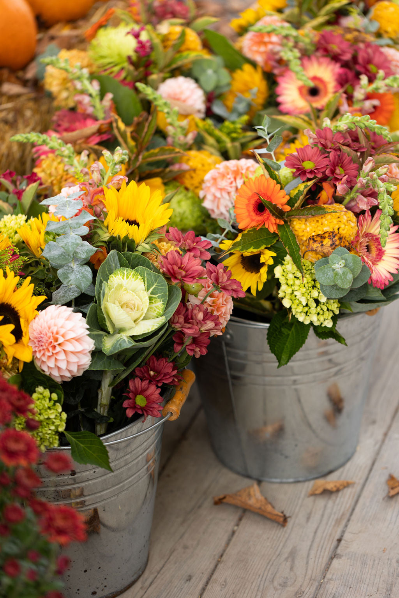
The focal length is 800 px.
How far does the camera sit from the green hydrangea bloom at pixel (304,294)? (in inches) around 44.0 inches
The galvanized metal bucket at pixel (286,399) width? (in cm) around 28.9 centimeters
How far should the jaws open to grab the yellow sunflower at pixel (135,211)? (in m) around 0.089 meters
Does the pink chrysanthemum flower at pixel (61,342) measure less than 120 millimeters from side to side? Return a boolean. true
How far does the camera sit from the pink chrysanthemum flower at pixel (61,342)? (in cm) around 95.2 centimeters
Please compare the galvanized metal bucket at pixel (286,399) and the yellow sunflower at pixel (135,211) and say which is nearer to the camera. the yellow sunflower
